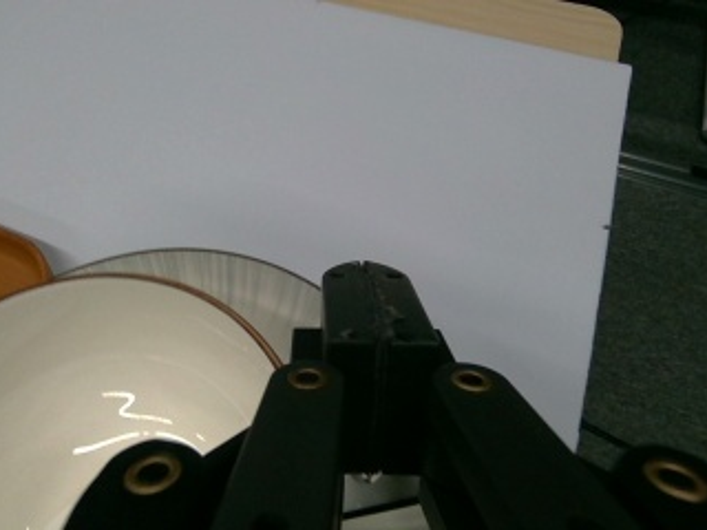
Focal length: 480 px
the spot at pixel (535, 336) depth (from camera) (meters)	0.201
real distance the spot at pixel (363, 173) to the spot at pixel (639, 107) (meters)	1.349
the spot at pixel (363, 173) depth from viewpoint (meters)	0.241
the spot at pixel (54, 188) camera range (meters)	0.232
the spot at pixel (115, 175) z-depth (meters)	0.237
